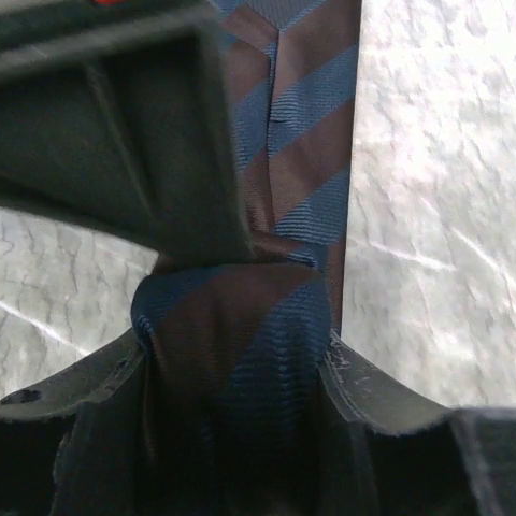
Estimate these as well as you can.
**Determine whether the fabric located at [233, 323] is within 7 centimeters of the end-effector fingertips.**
Yes

